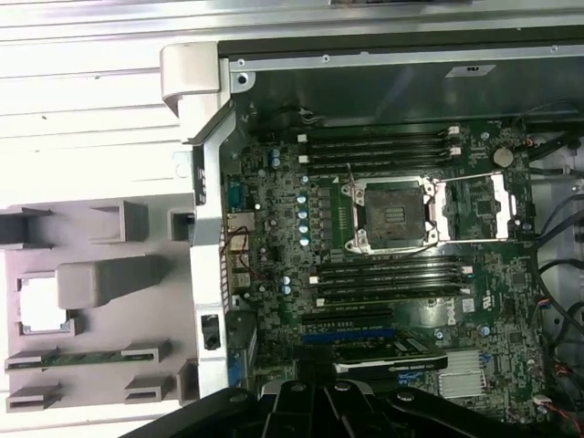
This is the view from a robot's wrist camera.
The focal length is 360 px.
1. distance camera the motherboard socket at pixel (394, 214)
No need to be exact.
about 359 mm
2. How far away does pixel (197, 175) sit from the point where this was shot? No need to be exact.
about 223 mm
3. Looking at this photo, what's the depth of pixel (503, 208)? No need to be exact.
about 315 mm
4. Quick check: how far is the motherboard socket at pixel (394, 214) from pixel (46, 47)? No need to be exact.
about 404 mm
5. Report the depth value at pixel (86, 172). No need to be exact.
about 375 mm
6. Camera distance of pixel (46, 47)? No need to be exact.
about 380 mm
